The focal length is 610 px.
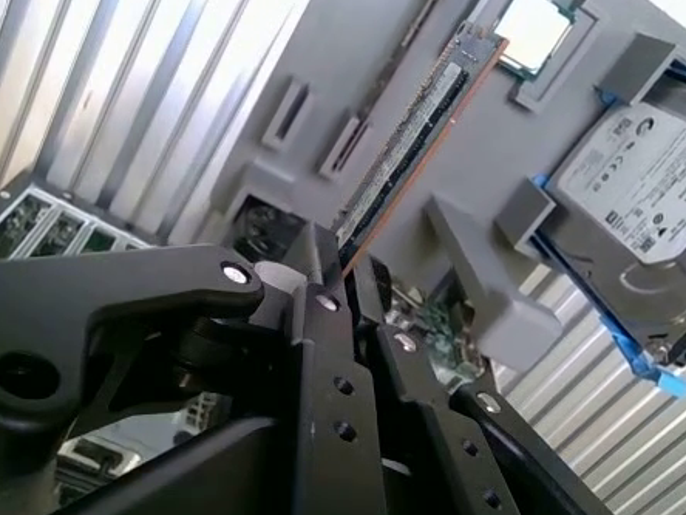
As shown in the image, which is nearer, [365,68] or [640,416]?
[365,68]

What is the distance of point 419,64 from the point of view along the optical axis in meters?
0.339

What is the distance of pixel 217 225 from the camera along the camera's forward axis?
1.234ft

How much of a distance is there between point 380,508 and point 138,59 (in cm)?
31.4

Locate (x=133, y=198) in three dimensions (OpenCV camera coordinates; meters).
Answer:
(-0.127, -0.035, 0.363)

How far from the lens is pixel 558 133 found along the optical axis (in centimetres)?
36.4

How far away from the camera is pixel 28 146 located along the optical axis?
0.344 meters

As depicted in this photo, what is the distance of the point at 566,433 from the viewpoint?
0.480m

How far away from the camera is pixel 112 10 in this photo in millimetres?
317

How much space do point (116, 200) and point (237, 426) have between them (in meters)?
0.311

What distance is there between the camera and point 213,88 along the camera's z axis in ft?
1.114

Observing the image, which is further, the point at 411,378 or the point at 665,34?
the point at 665,34

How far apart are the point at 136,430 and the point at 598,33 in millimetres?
302

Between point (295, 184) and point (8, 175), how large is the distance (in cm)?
17.0

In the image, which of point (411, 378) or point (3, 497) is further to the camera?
point (411, 378)

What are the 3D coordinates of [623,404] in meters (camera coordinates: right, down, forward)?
(0.212, 0.112, 0.472)

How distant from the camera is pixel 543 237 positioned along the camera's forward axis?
1.173ft

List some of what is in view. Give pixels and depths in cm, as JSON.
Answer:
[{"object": "ram", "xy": [410, 133], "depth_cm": 13.7}, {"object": "grey holder", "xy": [319, 56], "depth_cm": 33.2}]
